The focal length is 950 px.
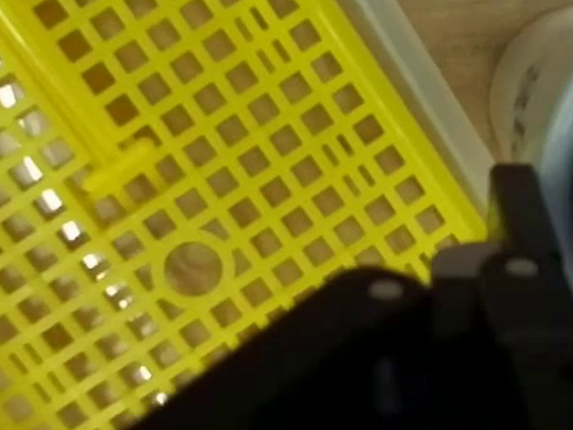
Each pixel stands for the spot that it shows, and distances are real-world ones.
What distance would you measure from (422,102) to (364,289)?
0.16 m

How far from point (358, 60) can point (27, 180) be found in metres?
0.10

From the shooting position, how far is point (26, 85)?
270 millimetres

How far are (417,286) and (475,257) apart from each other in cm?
2.1

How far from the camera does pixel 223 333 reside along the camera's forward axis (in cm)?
29.0

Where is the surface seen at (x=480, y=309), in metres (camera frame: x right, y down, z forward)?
(0.025, 0.012, 0.120)

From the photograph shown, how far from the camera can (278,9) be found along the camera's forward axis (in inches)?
10.44

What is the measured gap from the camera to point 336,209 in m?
0.28

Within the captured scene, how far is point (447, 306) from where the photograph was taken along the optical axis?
126 millimetres

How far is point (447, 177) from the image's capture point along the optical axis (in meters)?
0.28

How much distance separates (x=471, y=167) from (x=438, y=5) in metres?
0.05

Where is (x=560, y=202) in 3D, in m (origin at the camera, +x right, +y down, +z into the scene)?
(0.046, -0.002, 0.154)

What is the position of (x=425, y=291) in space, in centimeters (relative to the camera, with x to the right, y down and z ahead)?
(1.8, 1.0, 12.1)

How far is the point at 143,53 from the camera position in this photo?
0.876ft

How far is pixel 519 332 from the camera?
10.5 cm

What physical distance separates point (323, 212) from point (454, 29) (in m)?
0.07

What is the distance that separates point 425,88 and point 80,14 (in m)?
0.10

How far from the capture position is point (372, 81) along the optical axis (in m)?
0.27

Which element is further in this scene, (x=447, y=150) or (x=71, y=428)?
(x=71, y=428)

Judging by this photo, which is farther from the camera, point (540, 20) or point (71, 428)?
point (71, 428)
